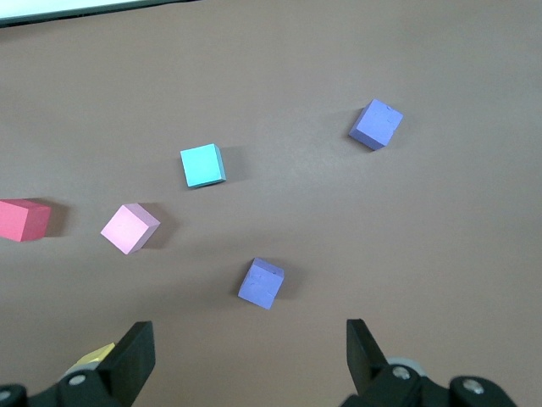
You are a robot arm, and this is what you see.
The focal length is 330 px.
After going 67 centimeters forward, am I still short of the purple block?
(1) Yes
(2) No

2

